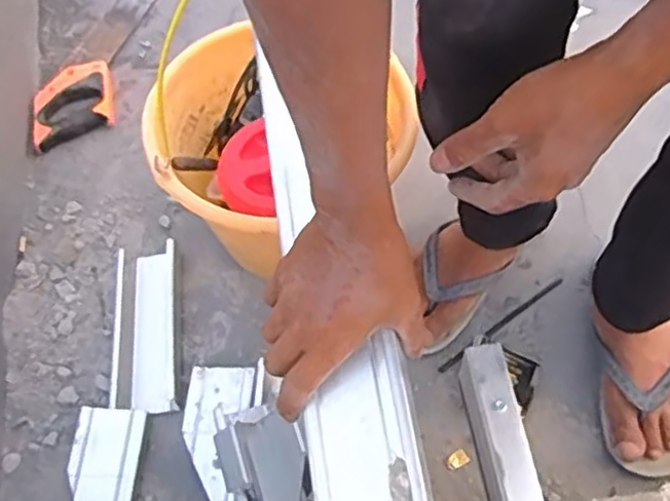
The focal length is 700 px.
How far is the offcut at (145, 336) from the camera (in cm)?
85.9
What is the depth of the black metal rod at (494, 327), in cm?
84.3
